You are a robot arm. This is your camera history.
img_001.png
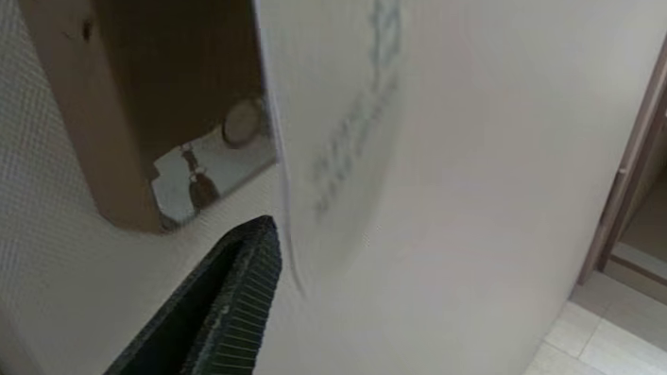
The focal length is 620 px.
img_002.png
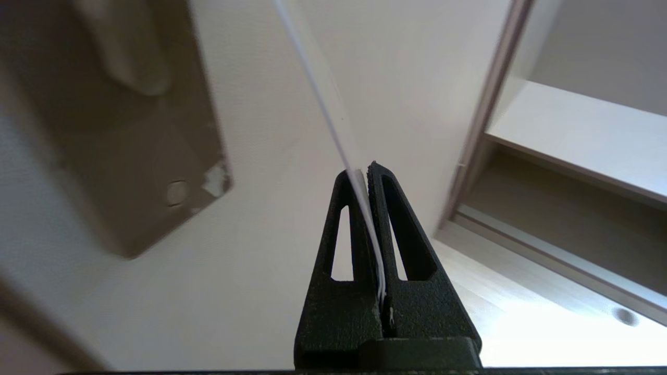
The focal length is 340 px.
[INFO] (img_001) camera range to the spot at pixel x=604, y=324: 1093 millimetres
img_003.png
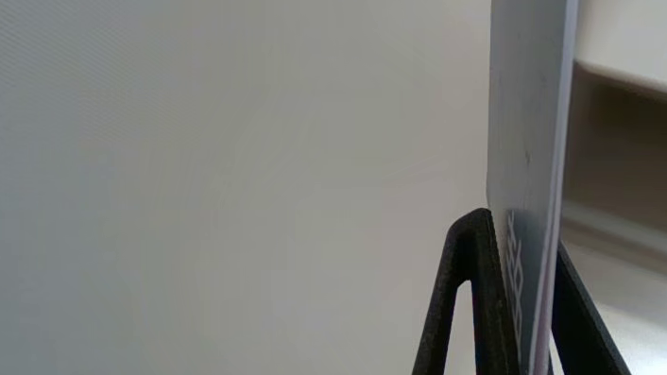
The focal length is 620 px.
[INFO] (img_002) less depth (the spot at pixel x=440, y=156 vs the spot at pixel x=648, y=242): the spot at pixel x=440, y=156
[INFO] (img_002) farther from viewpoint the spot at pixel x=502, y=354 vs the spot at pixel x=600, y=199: the spot at pixel x=600, y=199
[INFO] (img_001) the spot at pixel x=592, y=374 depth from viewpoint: 1018 millimetres
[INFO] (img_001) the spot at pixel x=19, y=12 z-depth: 149 millimetres
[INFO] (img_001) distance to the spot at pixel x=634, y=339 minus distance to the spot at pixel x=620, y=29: 418 millimetres
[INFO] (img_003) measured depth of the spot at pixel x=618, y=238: 1055 millimetres
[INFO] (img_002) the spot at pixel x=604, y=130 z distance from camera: 1017 millimetres
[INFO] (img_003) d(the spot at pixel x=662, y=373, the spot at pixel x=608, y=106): 617 millimetres
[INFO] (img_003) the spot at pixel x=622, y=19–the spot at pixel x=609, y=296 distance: 472 millimetres
